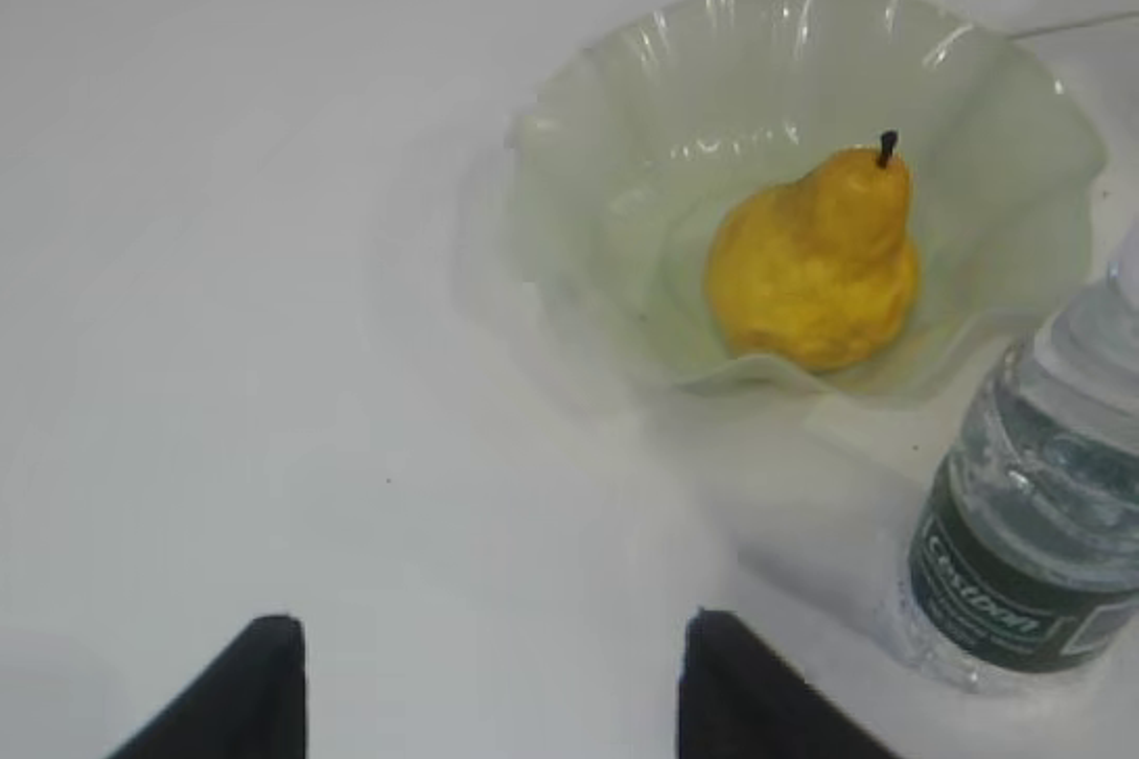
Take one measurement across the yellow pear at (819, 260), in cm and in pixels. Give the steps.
Actual span ≈ 6.8 cm
Edge pixels: (788, 184), (860, 360)
Apparent span = √((860 − 788)² + (360 − 184)²) = 190 px
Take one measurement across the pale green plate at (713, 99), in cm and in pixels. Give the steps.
Actual span ≈ 20.7 cm
Edge pixels: (516, 174), (1088, 203)
Apparent span = √((1088 − 516)² + (203 − 174)²) = 573 px
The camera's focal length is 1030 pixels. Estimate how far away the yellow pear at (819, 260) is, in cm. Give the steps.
Distance = focal length × actual span / apparent span = 1030 × 6.8 / 190 = 36.9 cm
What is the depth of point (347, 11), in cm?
58.2
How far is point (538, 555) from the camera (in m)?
0.37
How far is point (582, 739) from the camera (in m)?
0.33
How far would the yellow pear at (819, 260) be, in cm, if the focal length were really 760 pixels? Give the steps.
Distance = focal length × actual span / apparent span = 760 × 6.8 / 190 = 27.2 cm
